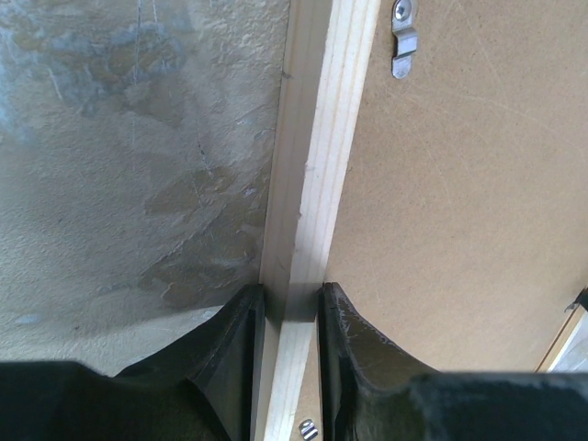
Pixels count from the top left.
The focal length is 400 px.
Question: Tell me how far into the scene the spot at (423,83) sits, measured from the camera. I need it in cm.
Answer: 14.1 centimeters

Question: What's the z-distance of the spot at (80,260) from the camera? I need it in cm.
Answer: 11.4 centimeters

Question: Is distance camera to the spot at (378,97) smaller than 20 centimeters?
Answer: yes

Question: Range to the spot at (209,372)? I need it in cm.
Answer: 7.0 centimeters

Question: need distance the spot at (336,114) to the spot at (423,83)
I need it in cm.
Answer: 4.7 centimeters

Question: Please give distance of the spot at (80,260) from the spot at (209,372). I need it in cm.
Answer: 6.5 centimeters

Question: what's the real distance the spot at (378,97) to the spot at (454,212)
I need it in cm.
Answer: 8.4 centimeters

